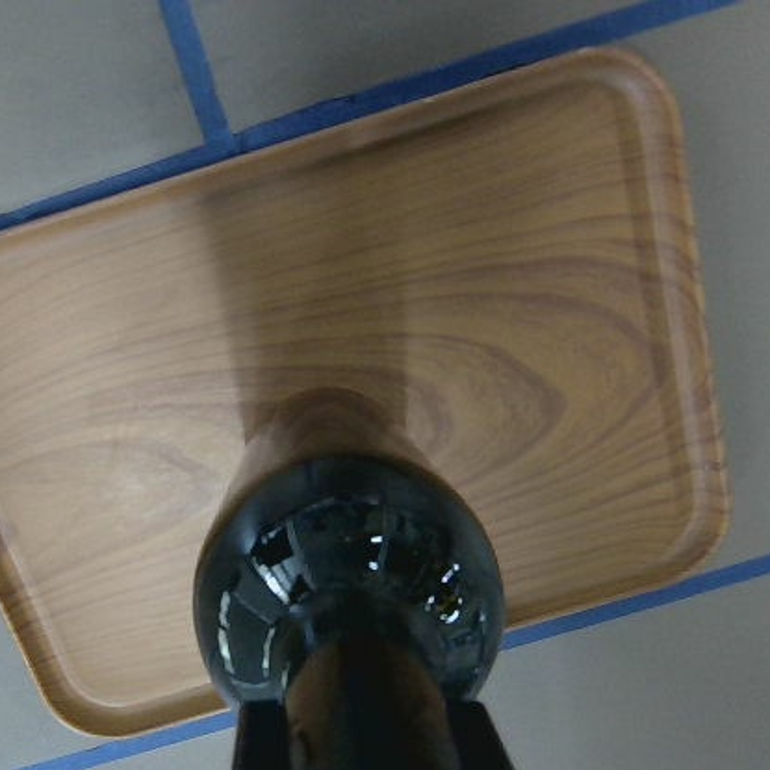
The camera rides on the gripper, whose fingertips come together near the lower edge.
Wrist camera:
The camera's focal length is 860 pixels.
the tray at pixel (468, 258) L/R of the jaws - Right
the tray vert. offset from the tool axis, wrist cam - Up: 11cm
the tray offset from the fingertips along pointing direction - 19cm
